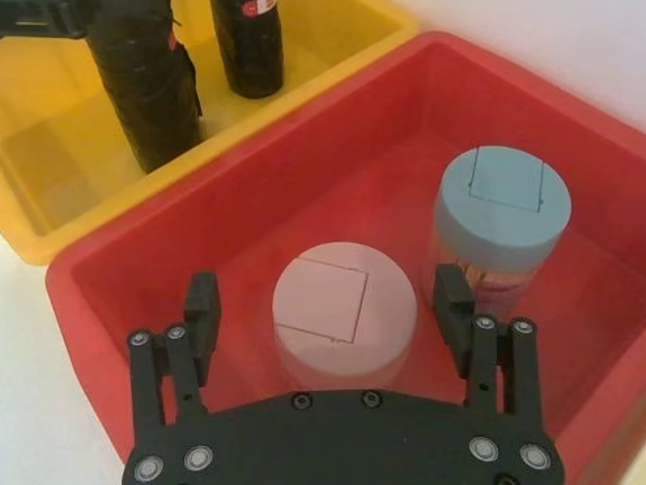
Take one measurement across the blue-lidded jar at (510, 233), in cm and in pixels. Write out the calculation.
True span ≈ 4.4 cm
Edge pixels: (434, 215), (555, 245)
Span in the image = sqrt((555 - 434)^2 + (245 - 215)^2) = 125 px
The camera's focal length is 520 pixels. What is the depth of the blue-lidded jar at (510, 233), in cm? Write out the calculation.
Depth = focal length * true span / span in the image = 520 * 4.4 / 125 = 18.3 cm
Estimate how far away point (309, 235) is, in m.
0.29
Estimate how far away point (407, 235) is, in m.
0.28
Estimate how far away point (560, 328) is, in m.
0.24
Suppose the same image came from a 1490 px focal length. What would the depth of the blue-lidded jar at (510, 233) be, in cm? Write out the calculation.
Depth = focal length * true span / span in the image = 1490 * 4.4 / 125 = 52.4 cm
